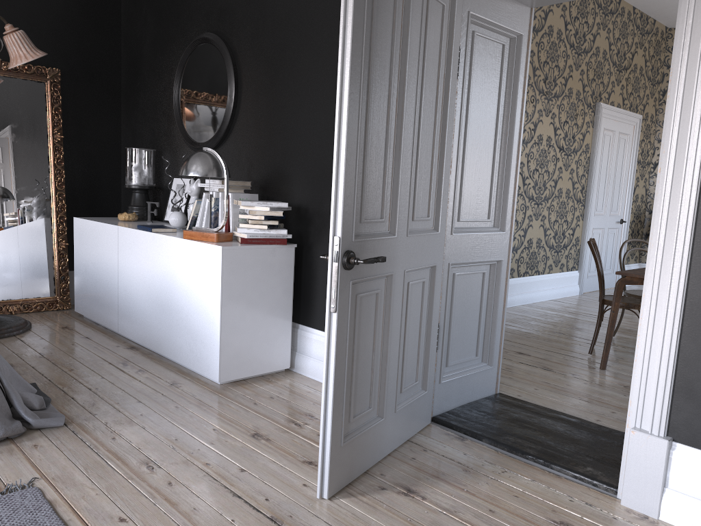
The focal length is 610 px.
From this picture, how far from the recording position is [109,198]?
19.8 ft

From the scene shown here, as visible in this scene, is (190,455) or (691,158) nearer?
(691,158)

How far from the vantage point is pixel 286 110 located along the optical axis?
4.13 meters

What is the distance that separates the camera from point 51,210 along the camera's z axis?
218 inches

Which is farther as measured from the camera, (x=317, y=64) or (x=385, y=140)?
(x=317, y=64)

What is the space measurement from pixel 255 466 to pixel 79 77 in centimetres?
451

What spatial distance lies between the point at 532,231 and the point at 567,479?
4824 millimetres

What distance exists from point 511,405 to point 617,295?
1.49m

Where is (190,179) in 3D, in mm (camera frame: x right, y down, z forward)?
(-1206, -719, 4579)

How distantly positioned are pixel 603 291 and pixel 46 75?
17.3ft

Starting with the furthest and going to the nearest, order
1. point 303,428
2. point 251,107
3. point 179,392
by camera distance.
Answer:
point 251,107 → point 179,392 → point 303,428

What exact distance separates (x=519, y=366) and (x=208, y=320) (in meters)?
2.34

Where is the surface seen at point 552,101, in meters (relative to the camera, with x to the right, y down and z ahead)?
(2.38, -2.04, 7.13)

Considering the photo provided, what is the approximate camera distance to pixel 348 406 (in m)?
2.57

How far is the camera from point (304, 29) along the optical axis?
3.94 m

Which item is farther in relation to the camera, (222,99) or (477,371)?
(222,99)

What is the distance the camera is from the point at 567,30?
714cm

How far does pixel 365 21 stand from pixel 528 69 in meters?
1.67

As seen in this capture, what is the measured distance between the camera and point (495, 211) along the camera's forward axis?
3655mm

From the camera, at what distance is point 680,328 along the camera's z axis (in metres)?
2.41

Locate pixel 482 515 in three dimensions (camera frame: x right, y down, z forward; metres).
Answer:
(0.53, 0.96, 2.44)

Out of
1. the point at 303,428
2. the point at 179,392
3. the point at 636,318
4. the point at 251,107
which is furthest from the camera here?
the point at 636,318

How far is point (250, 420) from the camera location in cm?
328
